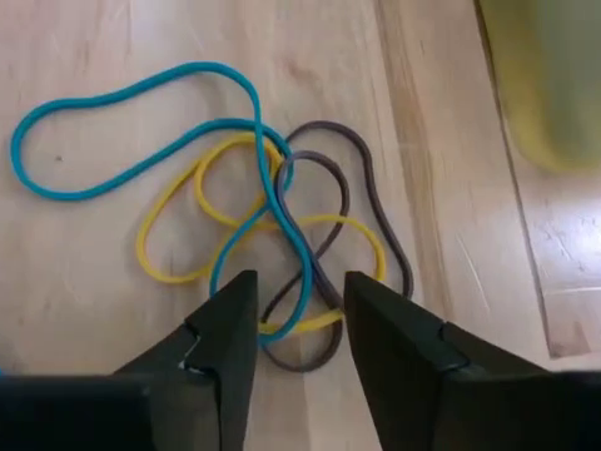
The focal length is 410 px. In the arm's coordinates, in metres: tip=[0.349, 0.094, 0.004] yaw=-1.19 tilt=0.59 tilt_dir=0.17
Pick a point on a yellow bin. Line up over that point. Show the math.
Yellow bin: pixel (581, 50)
Spot straight below the gripper: (301, 294)
Gap right in the image ≈ 0.080 m
Gap up in the image ≈ 0.071 m
Image right, in the arm's axes = (cos(yaw), sin(yaw)) = (cos(-1.19), sin(-1.19)) = (0.372, -0.928)
Image up, in the arm's axes = (-sin(yaw), cos(yaw)) = (0.928, 0.372)
Move = gap right * image right + gap up * image up = 0.080 * (0.372, -0.928) + 0.071 * (0.928, 0.372) = (0.096, -0.048) m
New position = tip + move = (0.349, 0.094) + (0.096, -0.048) = (0.445, 0.046) m
Length of the move = sqrt(0.096^2 + (-0.048)^2) = 0.107 m
Lined up to begin with (within 0.02 m)? 0.107 >= 0.02, so no
